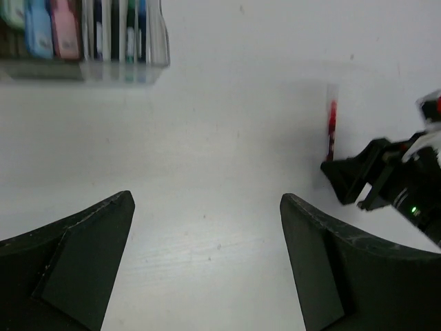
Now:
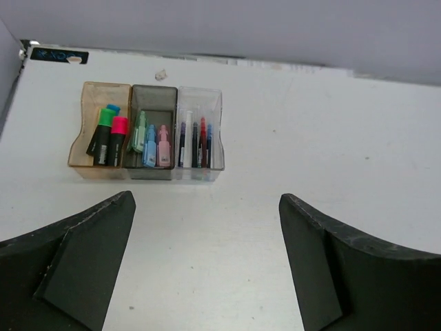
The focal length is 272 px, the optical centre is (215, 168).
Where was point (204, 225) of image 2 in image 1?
[142, 149]
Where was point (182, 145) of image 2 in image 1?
[99, 21]
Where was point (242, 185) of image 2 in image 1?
[194, 91]
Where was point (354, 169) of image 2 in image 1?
[336, 73]
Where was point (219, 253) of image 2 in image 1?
[165, 186]
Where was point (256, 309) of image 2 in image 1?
[213, 249]
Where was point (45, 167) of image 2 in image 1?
out of view
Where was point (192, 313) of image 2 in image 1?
[132, 264]
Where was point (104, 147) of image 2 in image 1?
out of view
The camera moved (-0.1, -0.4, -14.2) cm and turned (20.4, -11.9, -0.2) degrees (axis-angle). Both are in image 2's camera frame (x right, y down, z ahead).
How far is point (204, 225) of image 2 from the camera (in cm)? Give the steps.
In image 1: (142, 149)
Lens distortion: small
Without the rotation = (142, 149) rotated by (-20.4, 11.9, 0.2) degrees = (199, 247)
Disparity in y = 247 - 225 = 22 px
Pixels from centre = 247 - 168 = 79 px
Depth = (focal length * move down - pixels from centre * move ahead) / disparity = (272 * (-0.4) - 79 * (-14.2)) / 22 = (-108.8 - (-1121.8)) / 22 = 1013 / 22 = 46.0 cm
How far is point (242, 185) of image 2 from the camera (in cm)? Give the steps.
In image 1: (194, 91)
Lens distortion: small
Without the rotation = (194, 91) rotated by (-20.4, 11.9, 0.2) degrees = (251, 190)
Disparity in x = 251 - 242 = 9 px, too small to triangulate
Estimated depth ≈ 50.1 cm
